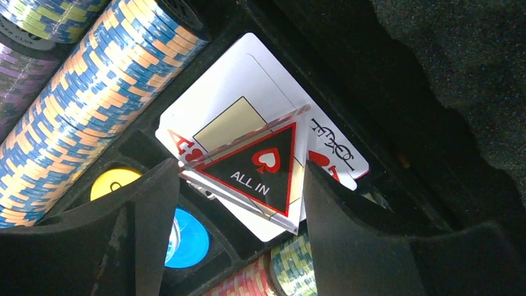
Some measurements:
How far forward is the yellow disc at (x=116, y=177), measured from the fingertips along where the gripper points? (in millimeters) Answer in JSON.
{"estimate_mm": 11}
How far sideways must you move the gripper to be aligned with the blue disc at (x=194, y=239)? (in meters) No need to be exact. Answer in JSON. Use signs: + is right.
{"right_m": -0.03}
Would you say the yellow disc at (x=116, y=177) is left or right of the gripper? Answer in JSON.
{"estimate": "left"}
